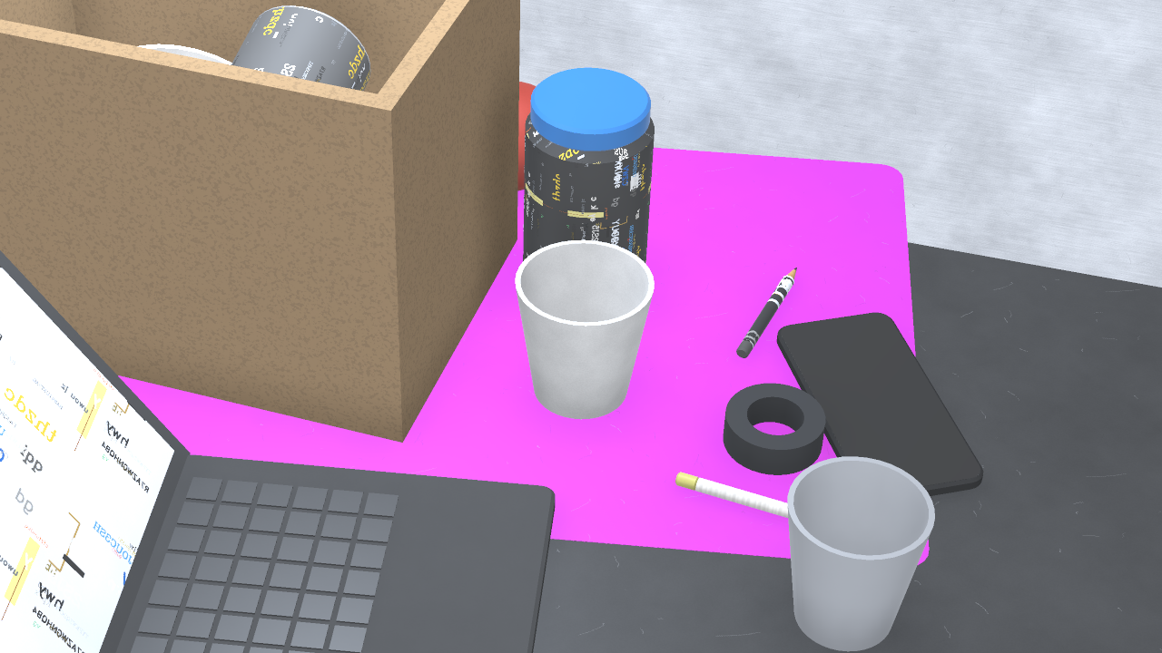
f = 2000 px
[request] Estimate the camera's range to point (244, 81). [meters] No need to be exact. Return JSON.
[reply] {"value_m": 0.99}
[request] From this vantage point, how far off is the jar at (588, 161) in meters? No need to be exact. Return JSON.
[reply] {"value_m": 1.13}
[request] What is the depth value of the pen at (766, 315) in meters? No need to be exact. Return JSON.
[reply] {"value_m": 1.20}
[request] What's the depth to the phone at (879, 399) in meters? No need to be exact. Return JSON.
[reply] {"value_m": 1.15}
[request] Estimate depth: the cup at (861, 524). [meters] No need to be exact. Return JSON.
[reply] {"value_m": 1.02}
